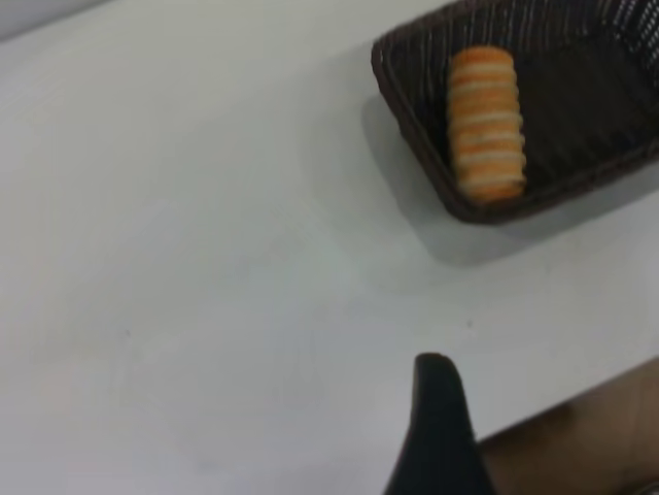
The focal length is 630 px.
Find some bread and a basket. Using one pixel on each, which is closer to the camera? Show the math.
Bread: at (486, 138), depth ≈ 53.0 cm
Basket: at (587, 54), depth ≈ 62.3 cm
Comparison: 53.0 < 62.3
Answer: bread
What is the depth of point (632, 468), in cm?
129.3
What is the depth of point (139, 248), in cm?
57.5
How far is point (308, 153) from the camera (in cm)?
60.4
